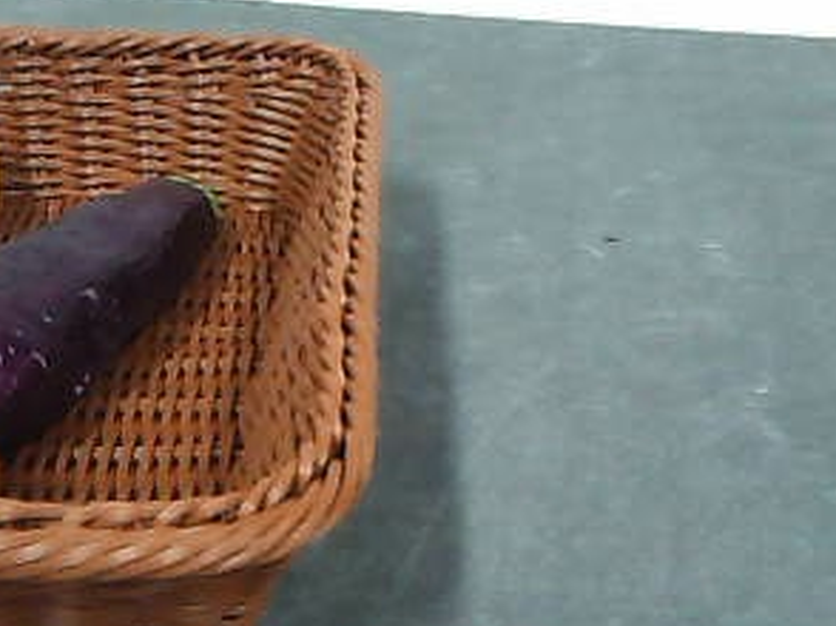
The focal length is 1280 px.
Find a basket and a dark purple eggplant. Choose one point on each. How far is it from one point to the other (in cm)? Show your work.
Basket: pixel (135, 542), depth ≈ 23.2 cm
Dark purple eggplant: pixel (21, 328), depth ≈ 31.5 cm
Difference across the image ≈ 6.8 cm
Depth difference = 31.5 − 23.2 = 8.3 cm
Total distance = √(difference across the image² + depth difference²) = √(6.8² + 8.3²) = 10.7 cm
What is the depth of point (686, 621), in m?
0.314
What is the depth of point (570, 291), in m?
0.451
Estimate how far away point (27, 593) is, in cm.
24.7
